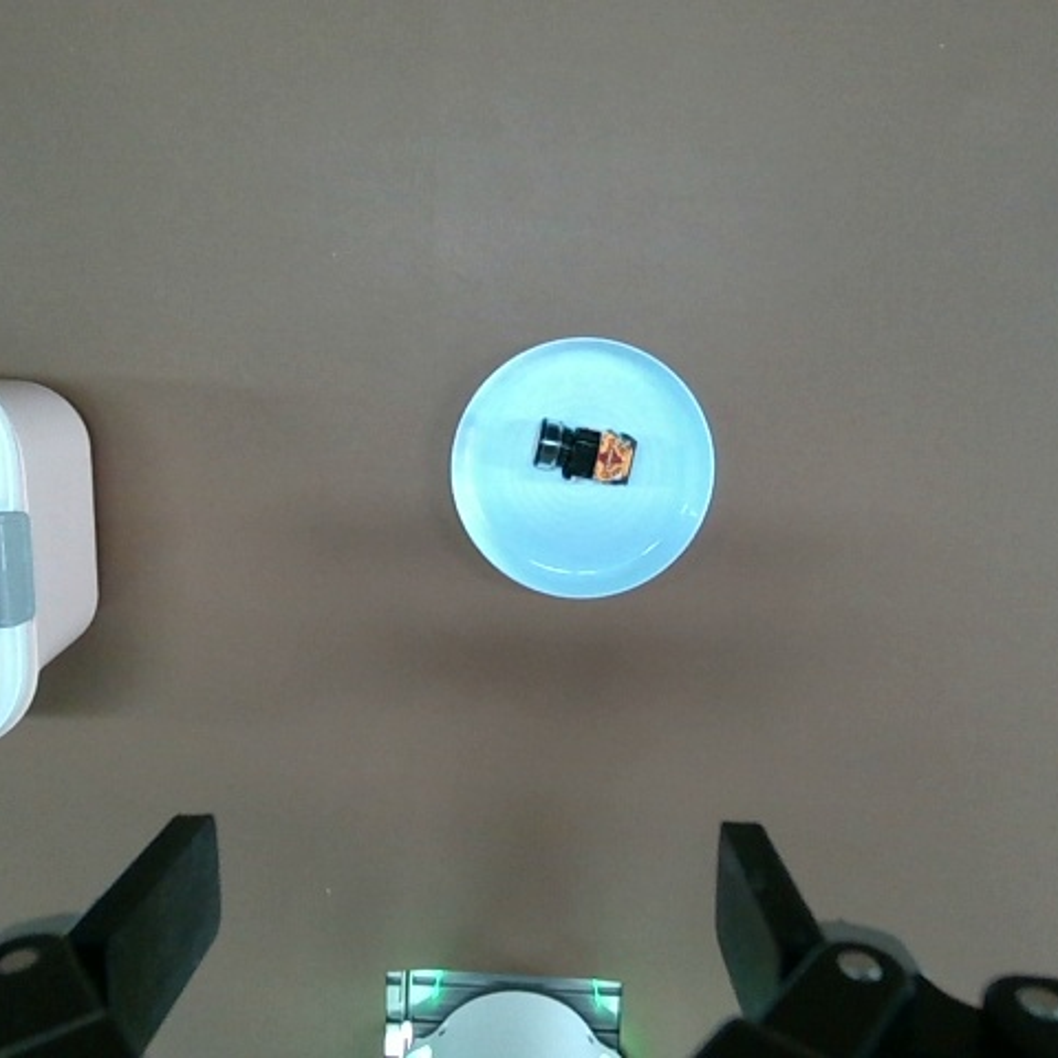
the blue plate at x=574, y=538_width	18 cm
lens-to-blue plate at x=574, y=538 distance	63 cm
